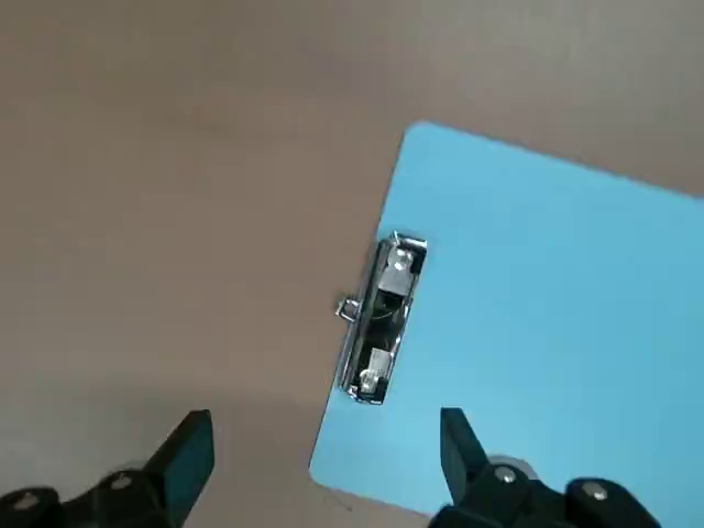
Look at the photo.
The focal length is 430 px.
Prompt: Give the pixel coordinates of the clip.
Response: <380, 318>

